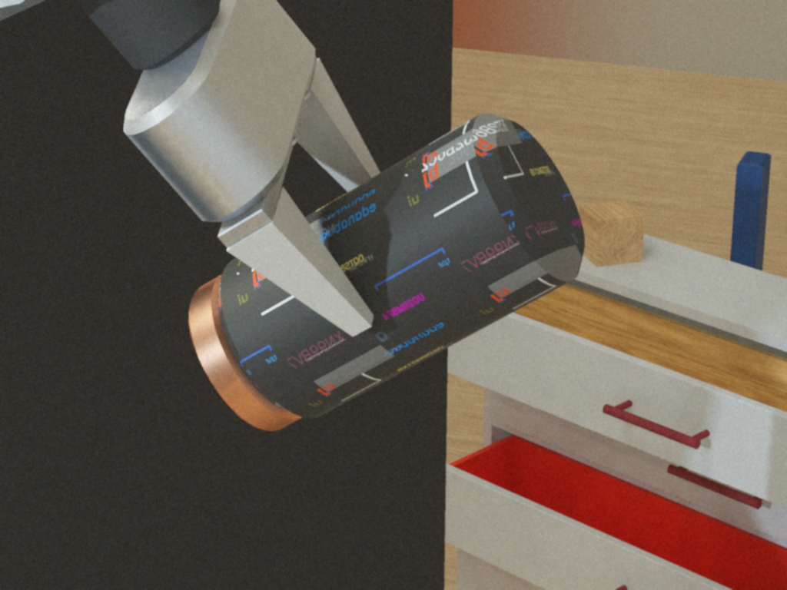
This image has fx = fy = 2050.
Euclidean distance the jar located at x=407, y=264 to point x=586, y=475 ... 1.86 metres.
the jar located at x=407, y=264 compared to point x=659, y=460, nearer ... The jar located at x=407, y=264.
nearer of point x=453, y=90 and point x=586, y=475 ... Point x=586, y=475.
spatial distance point x=398, y=21 to point x=659, y=460 ... 1.18 metres.
point x=86, y=343 z distance from camera ... 1.00 metres.
point x=398, y=21 depth beyond point x=23, y=280 ... 0.42 metres.
estimated depth of point x=570, y=379 ... 2.31 metres.
line length point x=86, y=343 to point x=23, y=280 ... 0.08 metres.
